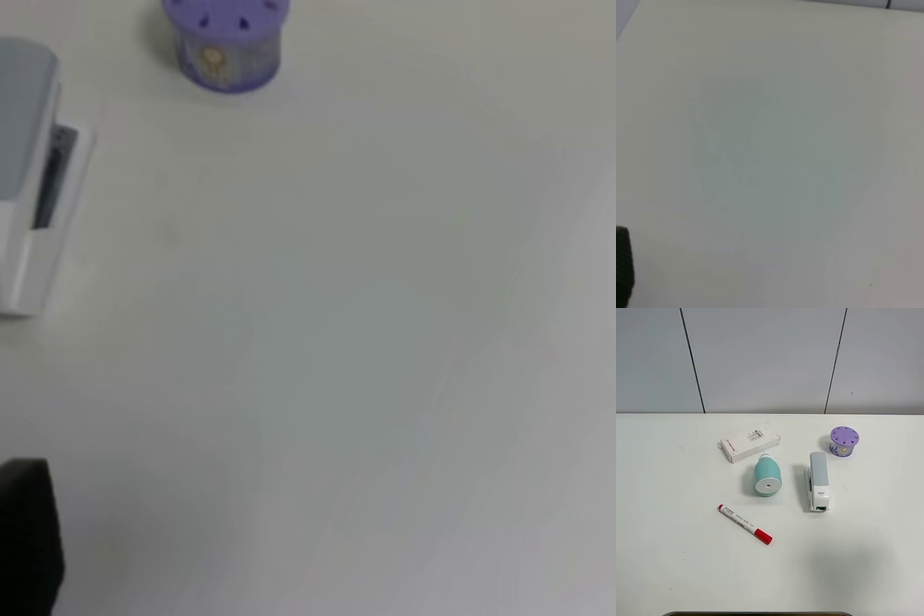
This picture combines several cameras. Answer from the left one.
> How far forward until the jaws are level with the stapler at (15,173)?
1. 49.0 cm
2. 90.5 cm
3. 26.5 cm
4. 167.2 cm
3. 26.5 cm
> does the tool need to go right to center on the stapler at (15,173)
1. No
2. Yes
1. No
